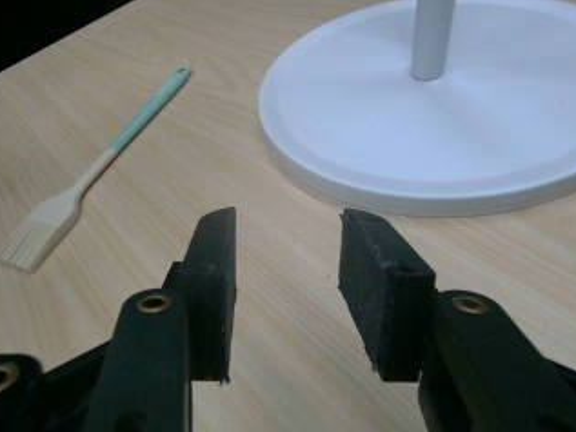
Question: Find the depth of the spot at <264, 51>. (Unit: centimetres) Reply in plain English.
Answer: The spot at <264, 51> sits 32.3cm from the camera.

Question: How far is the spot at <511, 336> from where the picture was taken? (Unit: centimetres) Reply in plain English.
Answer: The spot at <511, 336> is at a depth of 6.4cm.

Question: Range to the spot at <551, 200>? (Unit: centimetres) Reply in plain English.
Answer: Along the camera's viewing axis, the spot at <551, 200> is 18.2cm out.

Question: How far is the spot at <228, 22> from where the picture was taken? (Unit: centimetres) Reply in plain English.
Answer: Along the camera's viewing axis, the spot at <228, 22> is 37.8cm out.

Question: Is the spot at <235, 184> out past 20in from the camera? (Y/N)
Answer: N.

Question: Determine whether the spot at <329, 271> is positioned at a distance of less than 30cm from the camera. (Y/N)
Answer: Y.

